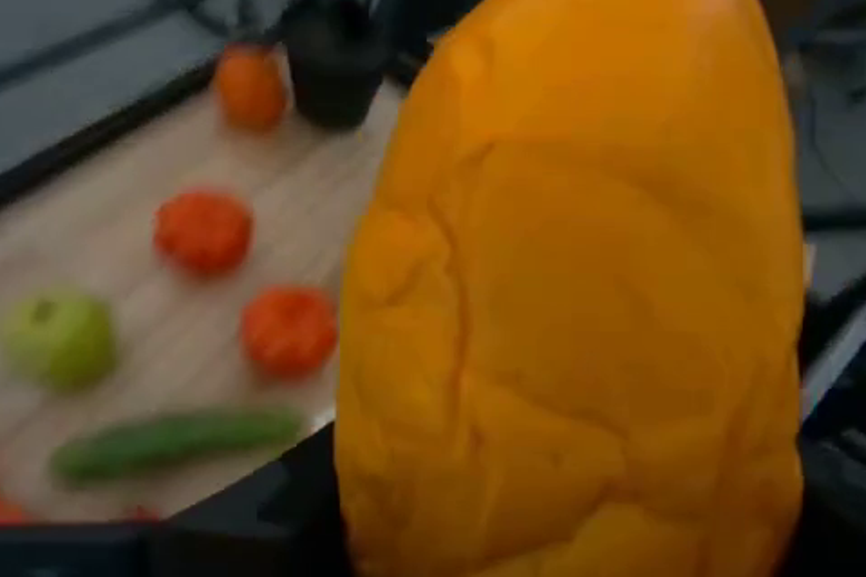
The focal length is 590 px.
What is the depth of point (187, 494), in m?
0.427
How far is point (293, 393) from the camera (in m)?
0.494
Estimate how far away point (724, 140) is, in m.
0.065
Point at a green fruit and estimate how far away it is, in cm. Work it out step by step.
Position in the image: (56, 337)
Edges: (57, 290), (57, 389)
Size in pixels = 389 - 290 = 99 px
Real size ≈ 7.3 cm
Depth = focal length * real size / size in pixels = 590 * 7.3 / 99 = 43.5 cm
